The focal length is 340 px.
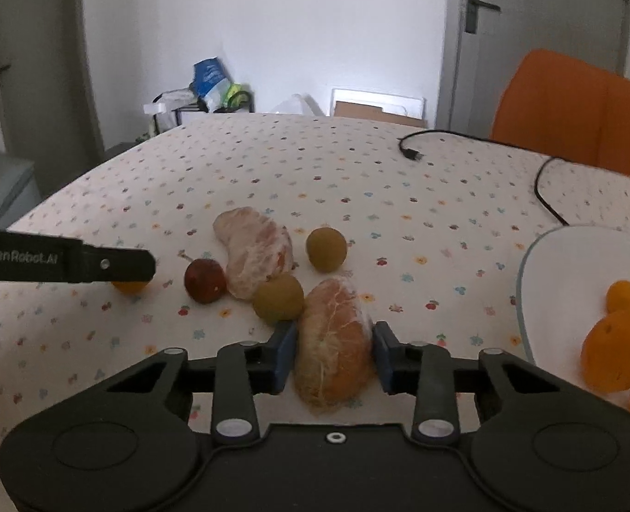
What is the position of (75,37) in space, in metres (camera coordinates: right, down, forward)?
(-1.748, -1.529, 1.630)

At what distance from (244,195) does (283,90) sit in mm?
1627

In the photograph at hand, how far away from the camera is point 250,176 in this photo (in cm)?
31.5

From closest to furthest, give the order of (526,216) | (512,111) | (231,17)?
1. (526,216)
2. (512,111)
3. (231,17)

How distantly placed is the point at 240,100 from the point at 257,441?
1.898 m

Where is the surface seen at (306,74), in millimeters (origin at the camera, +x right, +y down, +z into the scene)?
(-54, -923, 1587)

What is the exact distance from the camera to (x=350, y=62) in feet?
4.830

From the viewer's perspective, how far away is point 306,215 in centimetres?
26.3

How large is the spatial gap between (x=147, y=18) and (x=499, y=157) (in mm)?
2330

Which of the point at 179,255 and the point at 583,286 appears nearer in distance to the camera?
the point at 583,286

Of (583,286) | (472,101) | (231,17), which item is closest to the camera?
(583,286)

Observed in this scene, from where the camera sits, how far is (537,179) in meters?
0.305

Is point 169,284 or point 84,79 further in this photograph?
point 84,79

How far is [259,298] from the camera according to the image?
0.581ft

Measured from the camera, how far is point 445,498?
0.039 m

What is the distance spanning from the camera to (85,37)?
1728 mm

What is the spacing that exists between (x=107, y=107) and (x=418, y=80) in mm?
2277

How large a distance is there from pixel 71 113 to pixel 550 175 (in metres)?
2.758

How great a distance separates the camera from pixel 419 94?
144.2cm

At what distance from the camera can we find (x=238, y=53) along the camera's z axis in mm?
1637

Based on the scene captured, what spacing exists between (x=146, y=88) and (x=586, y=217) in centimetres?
250.9

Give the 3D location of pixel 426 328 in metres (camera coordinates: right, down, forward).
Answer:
(0.058, 0.038, 0.172)

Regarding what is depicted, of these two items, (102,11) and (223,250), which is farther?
(102,11)
